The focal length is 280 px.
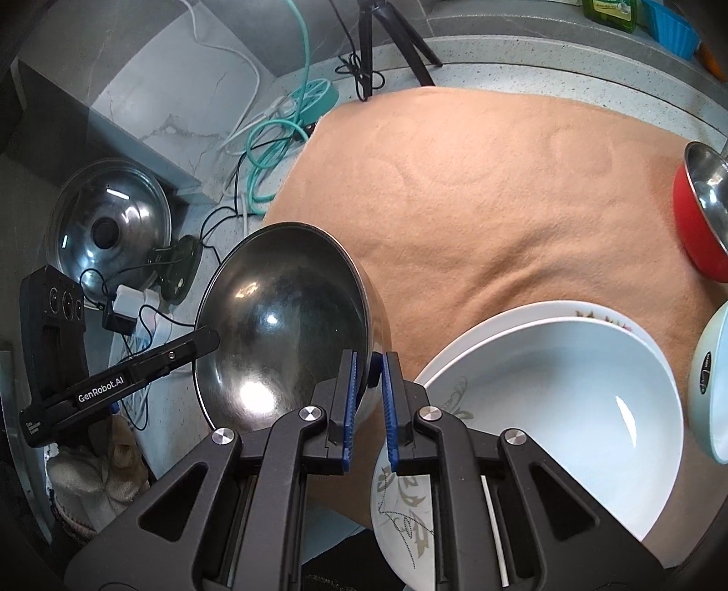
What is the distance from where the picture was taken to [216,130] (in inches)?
15.53

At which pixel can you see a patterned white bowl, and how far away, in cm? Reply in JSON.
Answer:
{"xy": [401, 513], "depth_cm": 11.5}

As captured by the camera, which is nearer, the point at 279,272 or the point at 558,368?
the point at 558,368

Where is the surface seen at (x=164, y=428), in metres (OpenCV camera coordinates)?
(-0.348, 0.236, 0.350)

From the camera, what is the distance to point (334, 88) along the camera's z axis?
0.373 metres

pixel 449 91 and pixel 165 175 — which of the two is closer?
pixel 449 91

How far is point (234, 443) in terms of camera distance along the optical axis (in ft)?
0.208

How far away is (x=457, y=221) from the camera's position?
19.5cm

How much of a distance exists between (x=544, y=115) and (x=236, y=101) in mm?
505

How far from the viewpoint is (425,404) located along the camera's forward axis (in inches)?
3.35

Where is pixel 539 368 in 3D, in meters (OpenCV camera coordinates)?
(0.094, 0.041, 0.127)

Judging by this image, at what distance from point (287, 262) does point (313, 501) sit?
0.652 ft

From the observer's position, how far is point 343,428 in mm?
74

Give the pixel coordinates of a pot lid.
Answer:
(108, 227)

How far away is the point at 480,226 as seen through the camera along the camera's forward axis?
0.612 feet

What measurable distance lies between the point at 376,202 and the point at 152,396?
20.33 inches

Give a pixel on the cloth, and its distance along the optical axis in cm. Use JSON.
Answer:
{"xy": [500, 191], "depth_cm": 18.6}

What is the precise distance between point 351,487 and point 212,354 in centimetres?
14.4

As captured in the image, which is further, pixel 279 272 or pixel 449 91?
pixel 449 91

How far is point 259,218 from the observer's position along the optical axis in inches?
14.14
